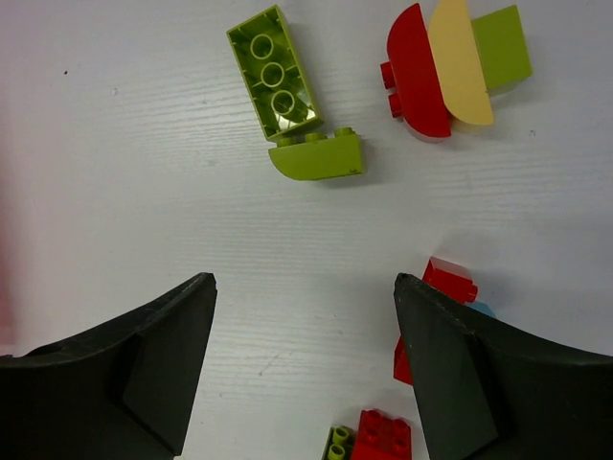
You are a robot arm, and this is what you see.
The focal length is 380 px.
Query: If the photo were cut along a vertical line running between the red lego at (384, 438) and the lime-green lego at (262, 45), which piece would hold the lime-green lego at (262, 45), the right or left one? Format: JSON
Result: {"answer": "left"}
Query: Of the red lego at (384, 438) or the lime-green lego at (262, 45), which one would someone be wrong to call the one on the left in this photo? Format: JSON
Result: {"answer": "the red lego"}
